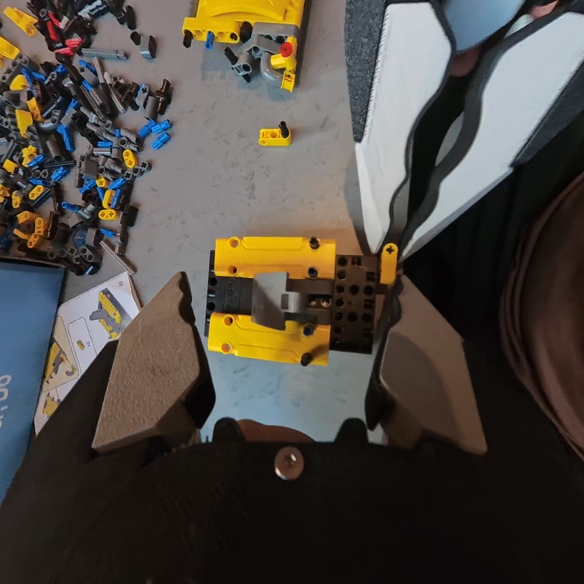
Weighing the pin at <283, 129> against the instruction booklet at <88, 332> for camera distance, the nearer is the pin.
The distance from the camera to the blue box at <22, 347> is 18.6 centimeters.
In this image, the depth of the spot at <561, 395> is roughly 19.5 centimeters.
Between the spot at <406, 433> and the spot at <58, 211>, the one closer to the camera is the spot at <406, 433>.
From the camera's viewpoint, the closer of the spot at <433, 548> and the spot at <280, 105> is the spot at <433, 548>.
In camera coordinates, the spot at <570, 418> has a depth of 19.7 centimeters.
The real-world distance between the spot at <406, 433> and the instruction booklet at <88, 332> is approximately 24.0 centimeters.
